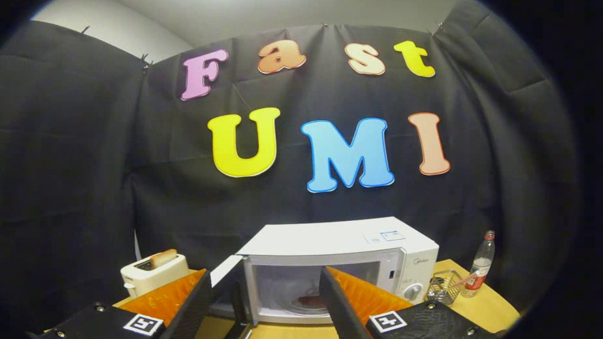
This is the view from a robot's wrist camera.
(1) Find the depth of the microwave at 346,258. Report lengths in cm. Leave out the unit.
Solution: 32
(2) In this picture, how far from the camera is the toaster at 155,272 (cm)? Leave out the unit.
Solution: 38
(3) Which is closest to the camera between the food at 311,302 and point 170,309?
Solution: point 170,309
(4) Give me the direct distance from the microwave at 346,258 to the toaster at 155,272. Report lengths in cm. Leave out the unit.
Solution: 46
(5) Compare point 391,226 with point 314,99: which one is closer to the camera?
Solution: point 391,226
(6) What's the camera depth reading for point 192,162 (cm)? Leave out the unit.
Solution: 82
(7) Determine the distance from point 304,87 to point 192,162. Report lengths in cm. Leave out the unit.
Solution: 60
